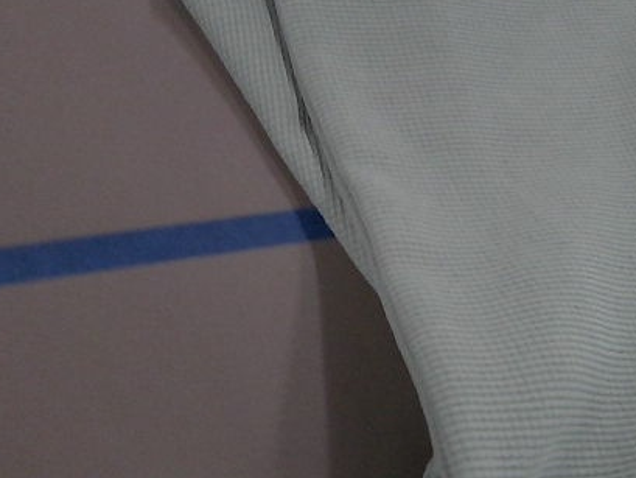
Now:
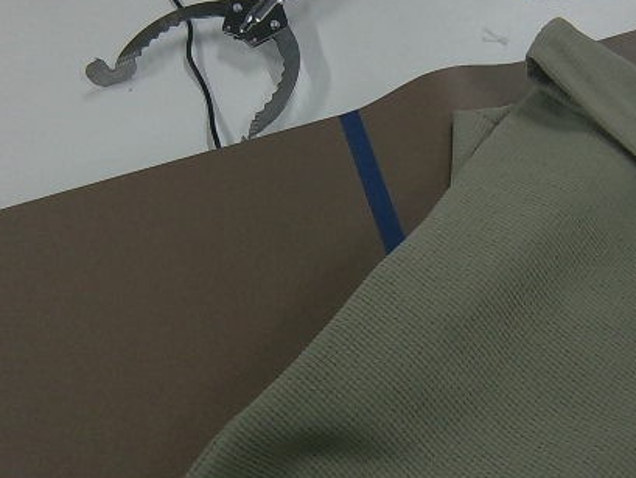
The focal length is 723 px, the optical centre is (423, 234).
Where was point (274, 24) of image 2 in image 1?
out of view
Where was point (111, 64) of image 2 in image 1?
out of view
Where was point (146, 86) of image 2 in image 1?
out of view
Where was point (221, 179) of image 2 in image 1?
out of view
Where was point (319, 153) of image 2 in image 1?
out of view
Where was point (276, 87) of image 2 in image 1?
out of view
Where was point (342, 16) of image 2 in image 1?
out of view
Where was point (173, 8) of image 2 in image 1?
out of view
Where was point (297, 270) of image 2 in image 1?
out of view
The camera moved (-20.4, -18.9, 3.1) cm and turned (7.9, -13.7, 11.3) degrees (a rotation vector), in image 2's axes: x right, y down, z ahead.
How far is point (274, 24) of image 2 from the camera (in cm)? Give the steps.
Same point in image 1: out of view, so can't triangulate
Estimated depth ≈ 54.3 cm
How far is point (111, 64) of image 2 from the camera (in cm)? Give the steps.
Same point in image 1: out of view, so can't triangulate
Estimated depth ≈ 54.0 cm
